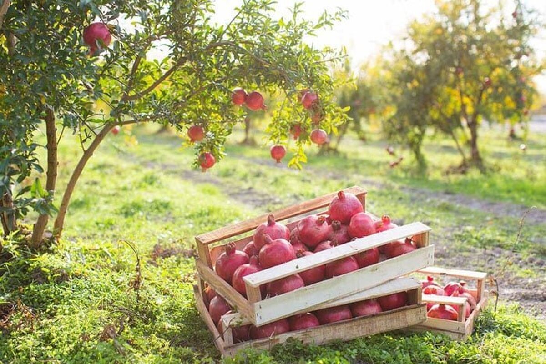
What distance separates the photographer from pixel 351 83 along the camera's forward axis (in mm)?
5141

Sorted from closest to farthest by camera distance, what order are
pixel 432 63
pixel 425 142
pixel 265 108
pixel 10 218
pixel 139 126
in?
pixel 10 218
pixel 265 108
pixel 432 63
pixel 425 142
pixel 139 126

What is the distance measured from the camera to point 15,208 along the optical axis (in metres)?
3.40

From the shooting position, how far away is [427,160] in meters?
16.2

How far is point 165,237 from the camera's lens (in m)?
6.84

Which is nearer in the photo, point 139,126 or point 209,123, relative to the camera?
point 209,123

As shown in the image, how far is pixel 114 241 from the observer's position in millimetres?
6734

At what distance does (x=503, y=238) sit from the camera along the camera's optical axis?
7371 millimetres

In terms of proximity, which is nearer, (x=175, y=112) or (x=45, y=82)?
(x=45, y=82)

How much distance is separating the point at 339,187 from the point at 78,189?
4823 mm

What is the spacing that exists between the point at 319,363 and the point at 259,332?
49 cm

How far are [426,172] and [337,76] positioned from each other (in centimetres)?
964

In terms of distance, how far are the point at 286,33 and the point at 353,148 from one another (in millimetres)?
17090

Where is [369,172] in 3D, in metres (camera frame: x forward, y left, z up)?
(14.31, -2.31, 0.22)

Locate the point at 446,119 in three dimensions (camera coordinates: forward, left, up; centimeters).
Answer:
(1428, -415, 149)

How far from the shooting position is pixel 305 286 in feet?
12.6

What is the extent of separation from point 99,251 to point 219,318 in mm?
1734

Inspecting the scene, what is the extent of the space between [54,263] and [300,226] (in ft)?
6.59

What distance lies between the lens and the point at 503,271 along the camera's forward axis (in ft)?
17.3

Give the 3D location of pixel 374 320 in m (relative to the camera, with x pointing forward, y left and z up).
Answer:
(3.88, -0.66, -0.90)

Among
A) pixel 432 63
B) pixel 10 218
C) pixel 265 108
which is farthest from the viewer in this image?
pixel 432 63

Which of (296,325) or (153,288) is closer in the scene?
(296,325)

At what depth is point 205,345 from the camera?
3.98 meters
